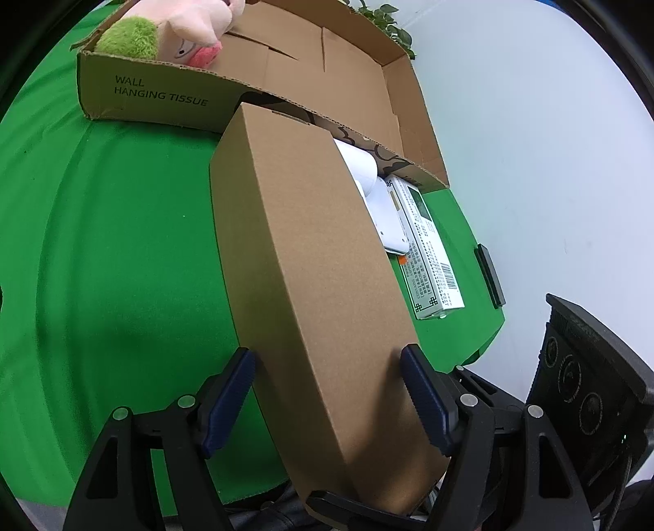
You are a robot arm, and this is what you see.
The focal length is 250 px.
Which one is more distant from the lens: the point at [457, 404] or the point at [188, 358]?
the point at [188, 358]
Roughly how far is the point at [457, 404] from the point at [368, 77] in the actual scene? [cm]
50.7 centimetres
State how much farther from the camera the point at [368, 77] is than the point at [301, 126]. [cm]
19.8 centimetres
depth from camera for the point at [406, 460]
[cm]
9.4 centimetres
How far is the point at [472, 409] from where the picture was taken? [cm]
6.5 centimetres
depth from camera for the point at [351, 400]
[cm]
9.3 centimetres
